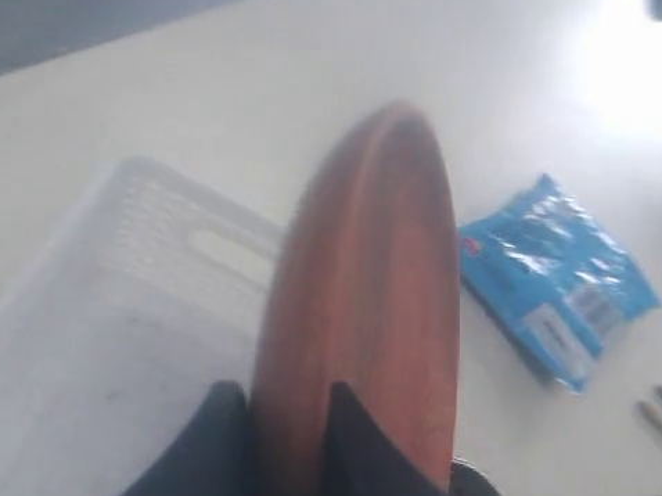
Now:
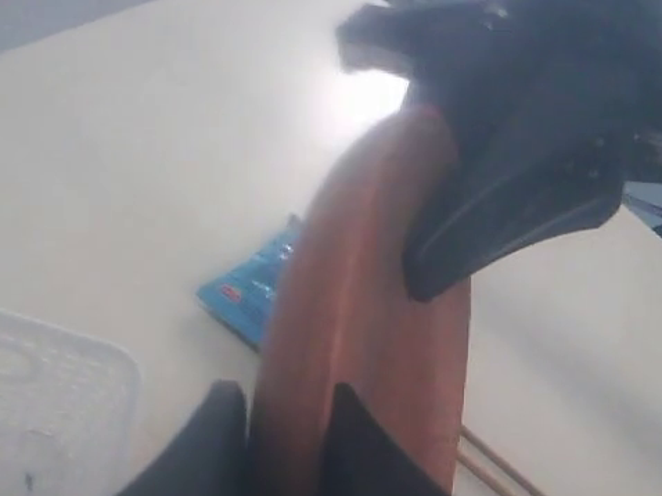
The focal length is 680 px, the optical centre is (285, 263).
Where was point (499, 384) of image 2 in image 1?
out of view
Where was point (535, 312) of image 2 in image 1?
out of view
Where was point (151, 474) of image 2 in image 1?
on the gripper
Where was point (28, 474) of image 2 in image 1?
hidden
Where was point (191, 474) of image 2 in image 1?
on the gripper
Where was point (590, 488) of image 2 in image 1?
out of view
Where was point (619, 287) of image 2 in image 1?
out of view
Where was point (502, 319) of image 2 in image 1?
out of view
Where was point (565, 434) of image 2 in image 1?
out of view
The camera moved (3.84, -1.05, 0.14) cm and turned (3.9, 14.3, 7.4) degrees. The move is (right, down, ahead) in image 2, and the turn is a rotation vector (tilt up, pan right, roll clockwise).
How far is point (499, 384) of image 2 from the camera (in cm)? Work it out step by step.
Same point in image 1: out of view, so can't triangulate
Estimated depth: about 56.2 cm
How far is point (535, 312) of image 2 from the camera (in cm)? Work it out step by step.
Same point in image 1: out of view, so can't triangulate
Estimated depth: about 64.8 cm
